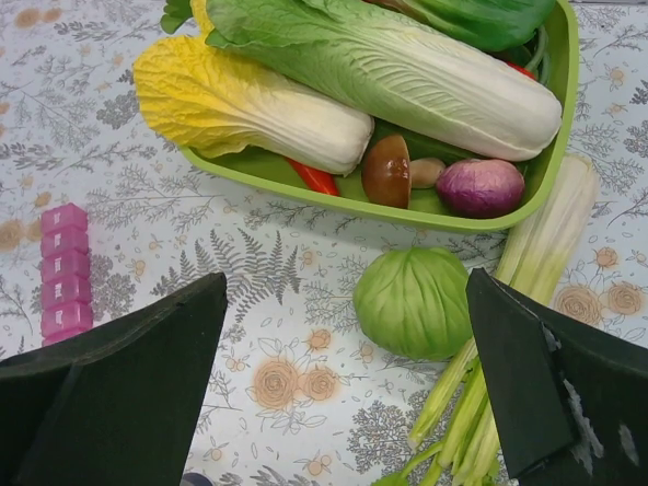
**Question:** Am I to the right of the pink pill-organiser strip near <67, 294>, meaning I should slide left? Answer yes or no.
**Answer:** Yes.

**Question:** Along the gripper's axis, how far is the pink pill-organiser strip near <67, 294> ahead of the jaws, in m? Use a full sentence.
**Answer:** Moving straight along its axis, the tool tip reaches the level of the pink pill-organiser strip near <67, 294> after 0.14 m.

